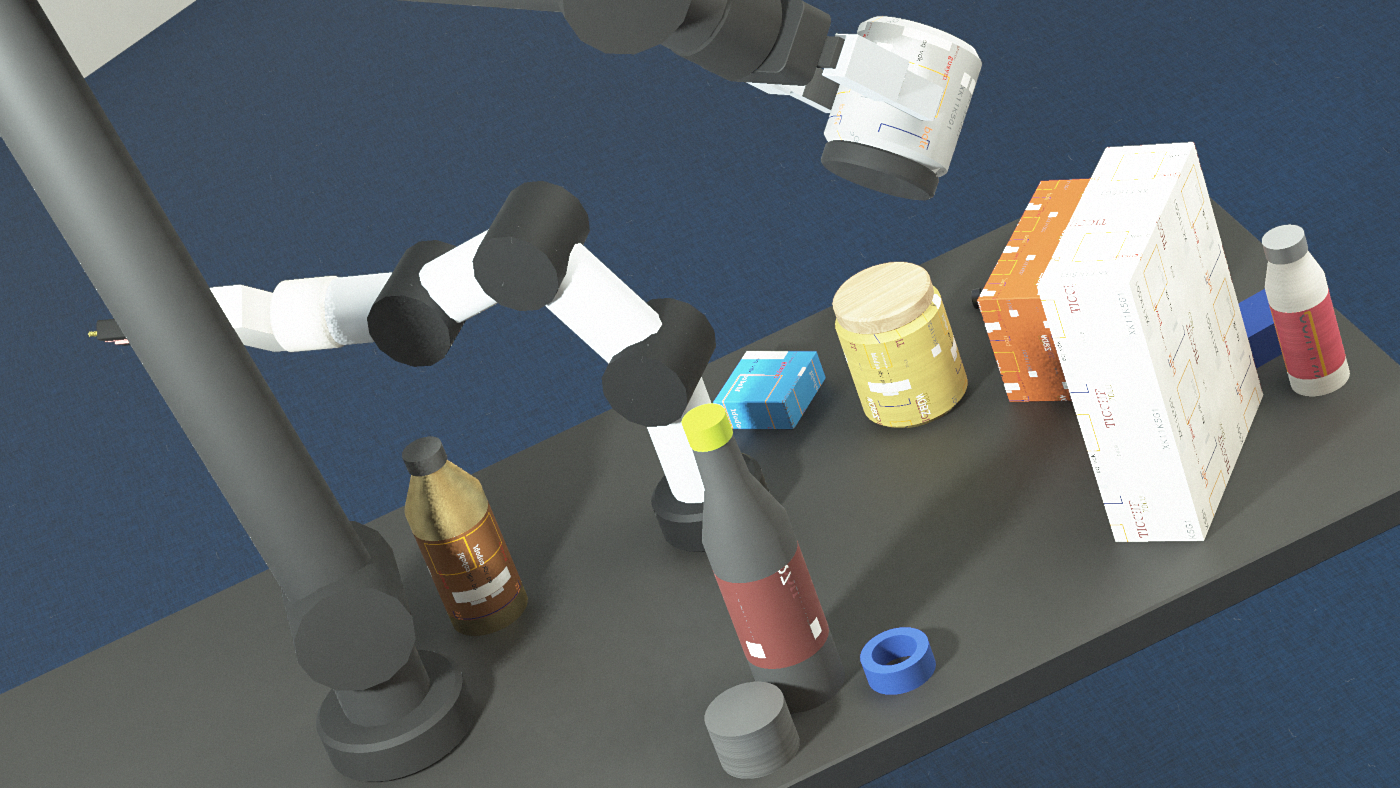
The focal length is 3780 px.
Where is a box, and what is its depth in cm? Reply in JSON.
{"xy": [771, 389], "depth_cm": 286.1}
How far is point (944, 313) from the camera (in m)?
2.790
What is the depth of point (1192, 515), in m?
2.578
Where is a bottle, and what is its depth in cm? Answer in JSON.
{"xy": [1303, 314], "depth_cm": 264.9}
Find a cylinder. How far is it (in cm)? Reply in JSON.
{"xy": [752, 730], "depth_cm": 250.8}
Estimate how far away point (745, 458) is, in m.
2.780
